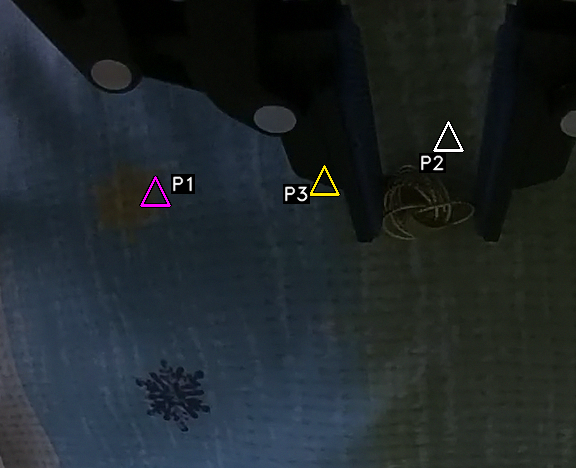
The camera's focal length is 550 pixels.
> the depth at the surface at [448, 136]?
The surface at [448, 136] sits about 11.5 cm away.
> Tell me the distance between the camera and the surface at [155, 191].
Estimated at 14.2 cm.
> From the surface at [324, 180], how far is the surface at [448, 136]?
Roughly 3.3 cm in a straight line.
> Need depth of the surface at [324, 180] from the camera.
Roughly 10.1 cm.
